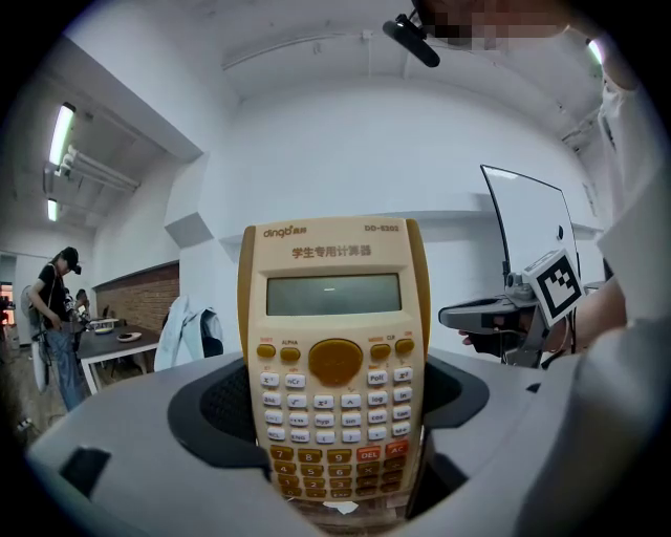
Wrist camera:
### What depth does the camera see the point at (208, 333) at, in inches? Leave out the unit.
24.0

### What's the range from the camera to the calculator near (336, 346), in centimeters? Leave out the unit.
7.7

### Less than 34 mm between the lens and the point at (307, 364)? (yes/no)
no

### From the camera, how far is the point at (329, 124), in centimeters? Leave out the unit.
99.0

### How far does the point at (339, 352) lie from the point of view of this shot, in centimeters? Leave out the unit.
7.6

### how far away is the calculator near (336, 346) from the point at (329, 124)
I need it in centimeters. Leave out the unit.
147.9

